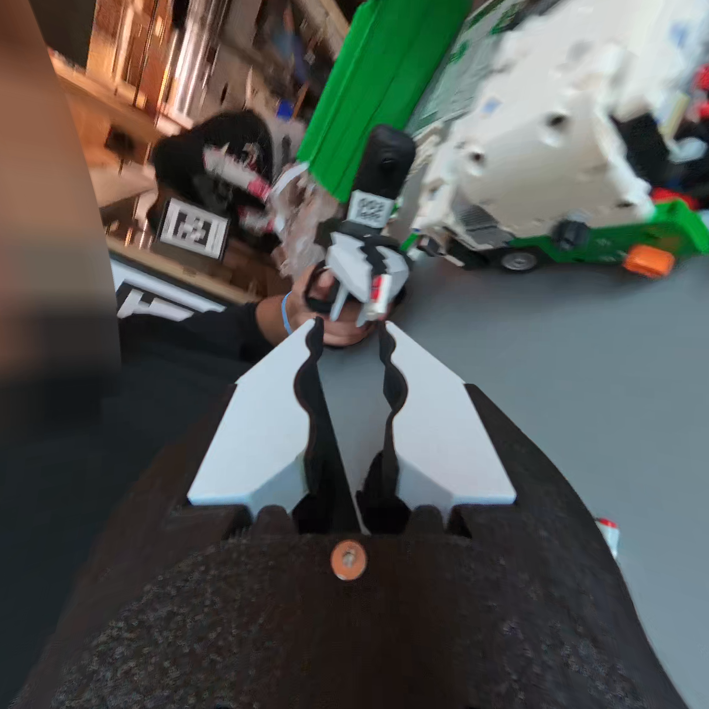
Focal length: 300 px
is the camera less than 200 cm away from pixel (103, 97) No.
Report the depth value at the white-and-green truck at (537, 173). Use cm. It's roughly 11.1 cm from the lens.
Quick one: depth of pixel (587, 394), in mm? The camera is 146 mm from pixel (587, 394).
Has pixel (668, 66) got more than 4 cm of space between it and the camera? Yes.
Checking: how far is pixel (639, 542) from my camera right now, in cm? Looks like 11.6 cm.
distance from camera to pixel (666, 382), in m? It's about 0.124 m away.
